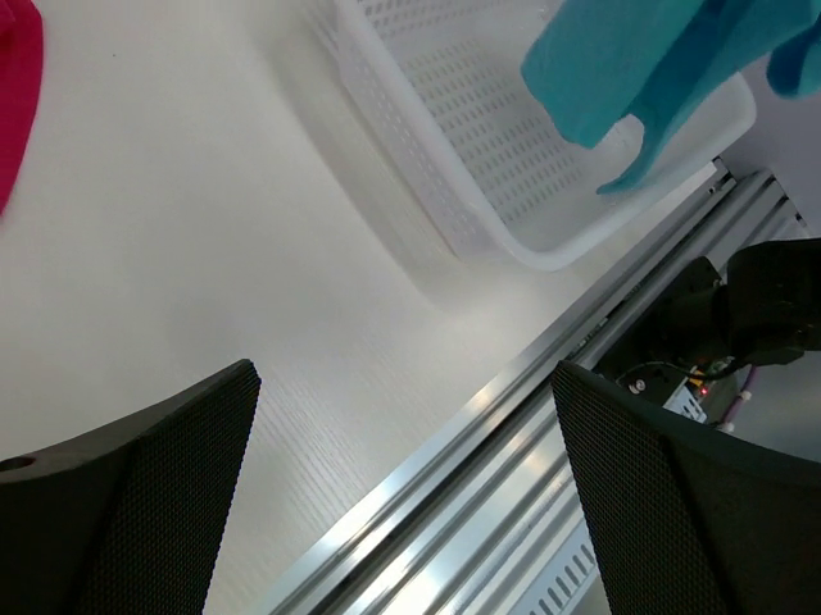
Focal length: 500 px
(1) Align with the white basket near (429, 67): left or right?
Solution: Right
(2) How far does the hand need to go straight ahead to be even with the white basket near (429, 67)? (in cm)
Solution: About 37.4 centimetres
